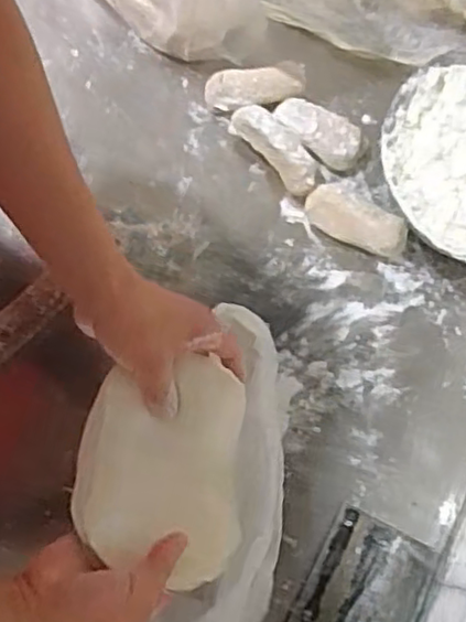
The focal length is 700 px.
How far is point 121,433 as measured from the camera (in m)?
0.522

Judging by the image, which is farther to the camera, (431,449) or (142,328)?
(431,449)

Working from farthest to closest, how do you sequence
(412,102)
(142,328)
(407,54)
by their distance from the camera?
1. (407,54)
2. (412,102)
3. (142,328)

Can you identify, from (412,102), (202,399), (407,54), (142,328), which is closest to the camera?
(142,328)

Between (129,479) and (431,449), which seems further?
(431,449)

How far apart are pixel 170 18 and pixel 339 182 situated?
22.3 centimetres

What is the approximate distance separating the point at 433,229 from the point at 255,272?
0.163m

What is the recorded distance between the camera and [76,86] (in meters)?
0.661

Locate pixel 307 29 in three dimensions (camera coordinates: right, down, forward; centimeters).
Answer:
(7.4, -28.6, 70.8)

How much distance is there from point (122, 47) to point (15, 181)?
0.297m

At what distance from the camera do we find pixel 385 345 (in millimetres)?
653

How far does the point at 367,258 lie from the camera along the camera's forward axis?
667 mm

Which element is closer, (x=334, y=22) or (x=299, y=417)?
(x=299, y=417)

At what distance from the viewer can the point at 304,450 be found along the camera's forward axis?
2.070 feet

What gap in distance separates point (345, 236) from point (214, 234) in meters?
0.122

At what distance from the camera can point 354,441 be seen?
63.4cm

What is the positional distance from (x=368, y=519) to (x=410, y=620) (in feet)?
0.294

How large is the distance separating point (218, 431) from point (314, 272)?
20.0cm

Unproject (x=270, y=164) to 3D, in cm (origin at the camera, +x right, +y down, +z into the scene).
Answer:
(3.4, -14.0, 66.8)

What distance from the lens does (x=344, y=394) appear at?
642 mm

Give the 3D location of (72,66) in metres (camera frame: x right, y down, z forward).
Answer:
(-0.158, -0.239, 0.665)

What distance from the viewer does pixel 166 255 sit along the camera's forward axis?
0.656 metres

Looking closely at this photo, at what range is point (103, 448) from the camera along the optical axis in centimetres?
51.9
